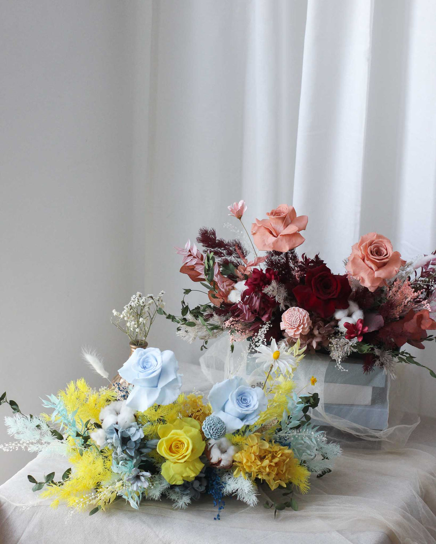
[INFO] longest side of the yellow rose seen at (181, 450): 7.6 centimeters.
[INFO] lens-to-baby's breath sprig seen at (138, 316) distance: 126.8 centimeters.
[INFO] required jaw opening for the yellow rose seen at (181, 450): 5.4 centimeters.
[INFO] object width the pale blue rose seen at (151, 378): 7.4 centimeters.
